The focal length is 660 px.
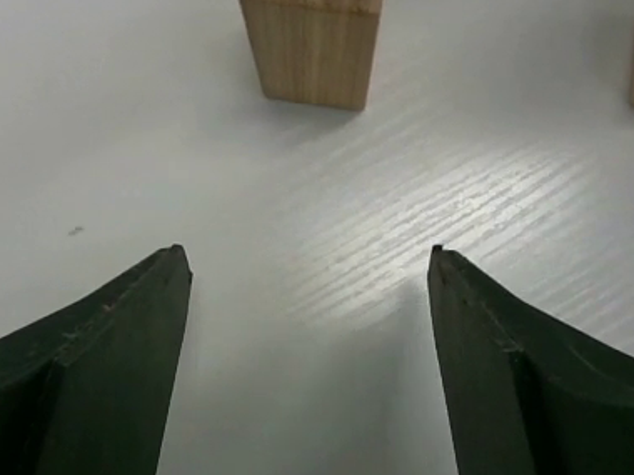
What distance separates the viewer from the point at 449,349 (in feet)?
0.41

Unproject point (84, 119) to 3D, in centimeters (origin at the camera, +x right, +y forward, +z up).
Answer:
(-6.6, 18.6, 3.4)

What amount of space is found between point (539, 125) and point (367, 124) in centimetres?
4.9

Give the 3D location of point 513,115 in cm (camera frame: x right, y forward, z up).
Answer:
(5.6, 18.5, 3.5)

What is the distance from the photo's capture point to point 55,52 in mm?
189

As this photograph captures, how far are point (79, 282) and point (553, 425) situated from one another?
0.464ft

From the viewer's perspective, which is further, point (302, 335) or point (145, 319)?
point (302, 335)

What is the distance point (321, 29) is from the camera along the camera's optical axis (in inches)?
5.43

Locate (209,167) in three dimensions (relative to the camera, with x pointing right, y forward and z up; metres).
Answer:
(-0.030, 0.183, 0.020)

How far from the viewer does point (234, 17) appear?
0.625 ft

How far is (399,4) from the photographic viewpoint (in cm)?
19.1

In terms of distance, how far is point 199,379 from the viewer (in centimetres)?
17.4

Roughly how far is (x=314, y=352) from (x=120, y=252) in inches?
2.32

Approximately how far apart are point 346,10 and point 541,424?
0.293 feet

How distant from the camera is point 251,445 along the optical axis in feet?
0.56

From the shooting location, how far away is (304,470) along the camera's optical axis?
6.70 inches

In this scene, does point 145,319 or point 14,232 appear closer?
point 145,319

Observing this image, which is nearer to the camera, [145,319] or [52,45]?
[145,319]

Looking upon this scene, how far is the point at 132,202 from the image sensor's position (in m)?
0.18

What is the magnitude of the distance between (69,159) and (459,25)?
0.12m

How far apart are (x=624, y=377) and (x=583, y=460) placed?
0.02 metres
